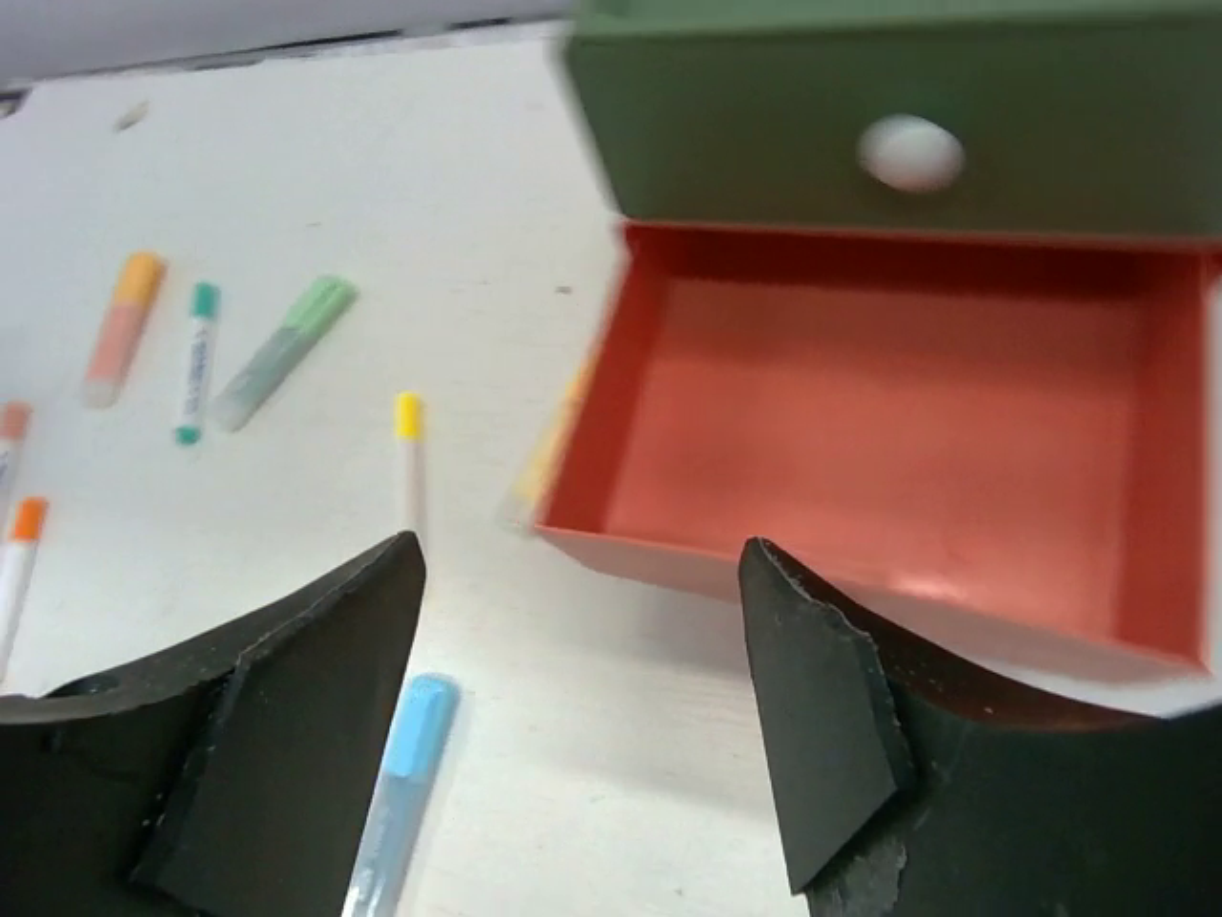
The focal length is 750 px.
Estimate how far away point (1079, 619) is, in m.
0.241
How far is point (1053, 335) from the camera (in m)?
0.277
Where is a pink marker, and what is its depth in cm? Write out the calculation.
Pixel: (138, 285)
Edge pixels: (93, 406), (150, 252)
Size in the image = sqrt((150 - 93)**2 + (406 - 252)**2) = 164 px
Physical size ~ 11.8 cm
Distance = focal length * physical size / size in the image = 750 * 11.8 / 164 = 54.0 cm
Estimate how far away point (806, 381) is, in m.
0.297
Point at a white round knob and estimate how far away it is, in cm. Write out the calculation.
Pixel: (905, 151)
Edge pixels: (894, 188), (927, 121)
Size in the image = sqrt((927 - 894)**2 + (188 - 121)**2) = 75 px
Physical size ~ 1.8 cm
Distance = focal length * physical size / size in the image = 750 * 1.8 / 75 = 18.0 cm
